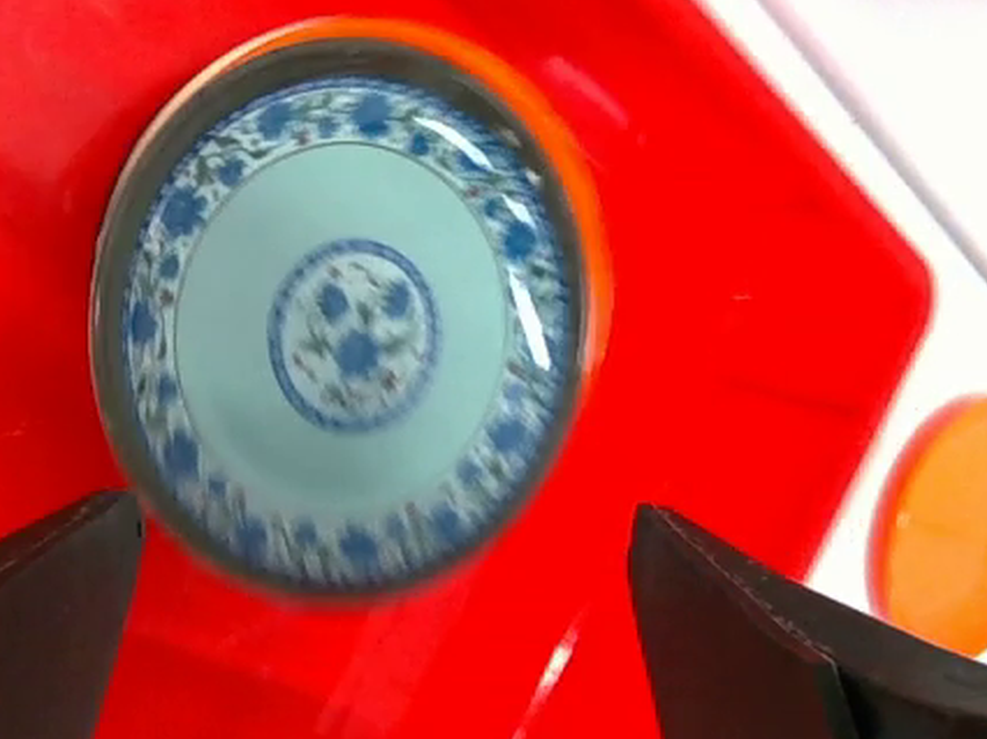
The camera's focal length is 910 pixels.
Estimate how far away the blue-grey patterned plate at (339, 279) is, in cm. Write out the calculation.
Actual size ≈ 14.7 cm
Opposite edges: (338, 42), (338, 596)
Apparent size = 596 - 42 = 554 px
Distance from the camera = focal length · actual size / apparent size = 910 · 14.7 / 554 = 24.1 cm
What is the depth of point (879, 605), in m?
0.469
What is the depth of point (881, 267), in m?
0.312
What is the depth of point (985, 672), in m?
0.078
